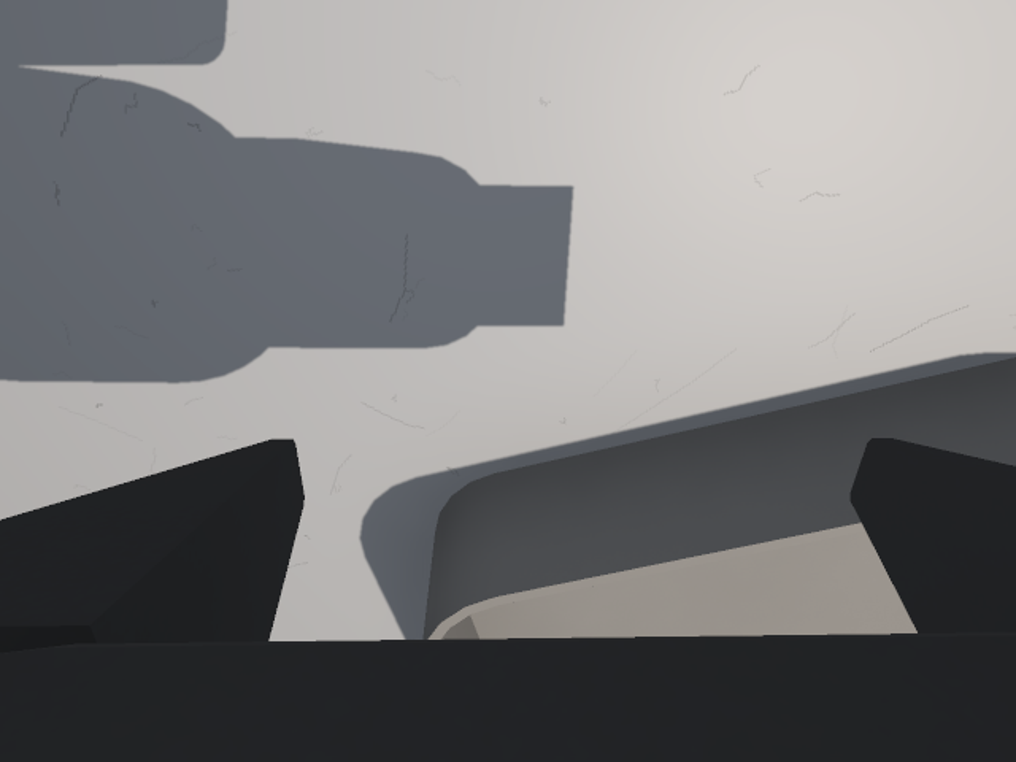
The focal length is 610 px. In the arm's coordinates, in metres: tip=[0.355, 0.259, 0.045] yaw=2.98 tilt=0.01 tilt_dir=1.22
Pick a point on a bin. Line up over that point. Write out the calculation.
Bin: pixel (704, 519)
Going straight down, the gripper lands at: (538, 270)
Gap right in the picture ≈ 0.042 m
Gap up in the picture ≈ -0.054 m
Picture right, in the arm's axes = (cos(yaw), sin(yaw)) = (cos(2.98), sin(2.98)) = (-0.987, 0.161)
Picture up, in the arm's axes = (-sin(yaw), cos(yaw)) = (-0.161, -0.987)
Move = gap right × picture right + gap up × picture up = 0.042 × (-0.987, 0.161) + (-0.054) × (-0.161, -0.987) = (-0.033, 0.060) m
Target = tip + move = (0.355, 0.259) + (-0.033, 0.060) = (0.322, 0.319) m
Distance to move = √((-0.033)² + 0.060²) = 0.068 m
Lined up before moving (within 0.02 m)? 0.068 ≥ 0.02, so no
